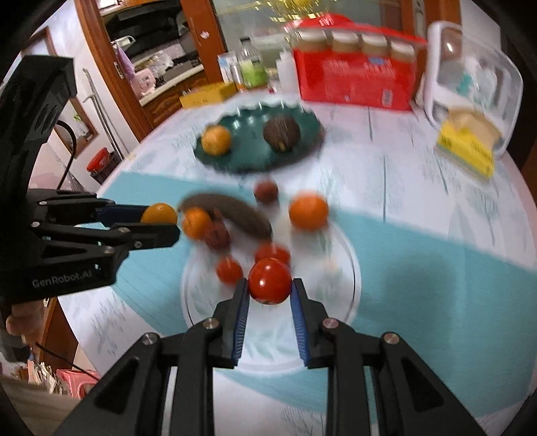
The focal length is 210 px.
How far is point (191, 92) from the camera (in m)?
0.564
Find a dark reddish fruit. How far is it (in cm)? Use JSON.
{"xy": [217, 236], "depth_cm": 22.5}
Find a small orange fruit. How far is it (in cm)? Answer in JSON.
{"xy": [195, 222], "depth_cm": 23.3}
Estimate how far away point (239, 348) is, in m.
0.077
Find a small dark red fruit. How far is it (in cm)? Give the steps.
Position in the image: (265, 191)
Opposite edges: (254, 196), (278, 188)
Size in the image = √((278 − 254)² + (196 − 188)²) = 25 px
Real size ≈ 3.1 cm
Depth = focal length × real size ÷ size in the image = 210 × 3.1 ÷ 25 = 26.0 cm
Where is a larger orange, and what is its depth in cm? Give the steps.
Position in the image: (308, 210)
Opposite edges: (288, 211), (329, 211)
Size in the image = 329 − 288 = 41 px
Real size ≈ 4.4 cm
Depth = focal length × real size ÷ size in the image = 210 × 4.4 ÷ 41 = 22.5 cm
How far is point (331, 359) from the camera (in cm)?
6.3
